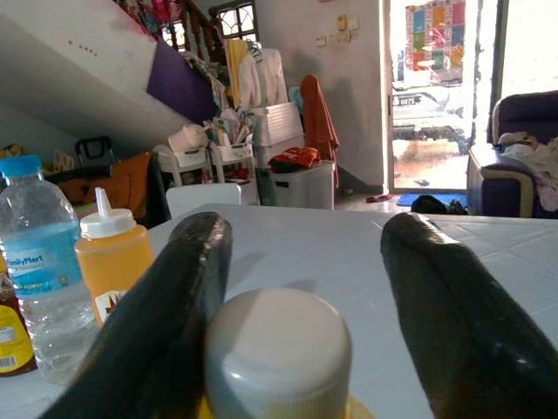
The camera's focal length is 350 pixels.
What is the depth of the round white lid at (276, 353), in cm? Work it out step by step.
Physical size ~ 2.8 cm
Edges: (204, 353), (350, 353)
Size in pixels = 350 - 204 = 146 px
Distance from the camera = focal length * physical size / size in pixels = 350 * 2.8 / 146 = 6.7 cm
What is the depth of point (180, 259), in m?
0.07
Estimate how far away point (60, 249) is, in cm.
31.7
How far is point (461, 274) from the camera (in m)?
0.07
